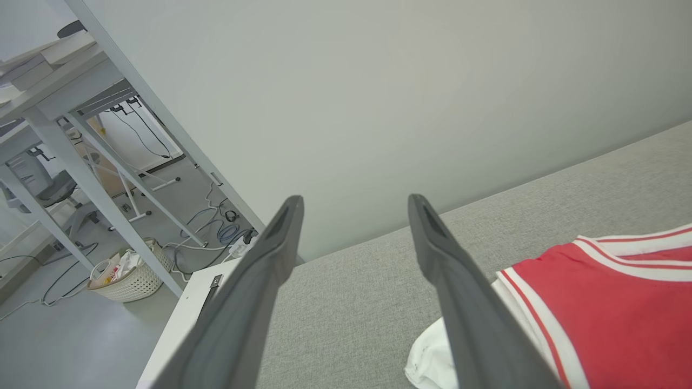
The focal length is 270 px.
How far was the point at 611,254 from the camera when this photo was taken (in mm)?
220

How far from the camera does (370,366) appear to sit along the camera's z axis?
231 millimetres

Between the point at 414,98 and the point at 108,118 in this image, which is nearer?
the point at 414,98

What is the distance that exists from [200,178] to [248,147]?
1.787 meters

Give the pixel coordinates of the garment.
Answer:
[605, 308]

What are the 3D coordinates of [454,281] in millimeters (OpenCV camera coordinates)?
(31, 27, 73)

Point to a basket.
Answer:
[130, 275]

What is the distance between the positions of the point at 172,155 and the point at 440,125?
2367 mm

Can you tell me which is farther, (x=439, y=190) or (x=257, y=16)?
(x=439, y=190)

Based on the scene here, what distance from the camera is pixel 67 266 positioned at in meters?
1.685

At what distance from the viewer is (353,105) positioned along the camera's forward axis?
1.482ft

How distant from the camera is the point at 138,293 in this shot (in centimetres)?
105.4

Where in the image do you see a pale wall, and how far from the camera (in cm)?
[432,81], 42.7 cm

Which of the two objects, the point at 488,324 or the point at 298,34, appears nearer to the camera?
the point at 488,324

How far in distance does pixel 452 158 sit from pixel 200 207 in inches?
62.16

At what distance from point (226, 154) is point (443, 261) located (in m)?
0.514

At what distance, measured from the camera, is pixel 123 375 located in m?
0.825

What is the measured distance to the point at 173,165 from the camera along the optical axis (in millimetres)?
2312

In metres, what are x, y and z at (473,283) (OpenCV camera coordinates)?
(0.034, 0.026, 0.070)

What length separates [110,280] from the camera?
3.341ft
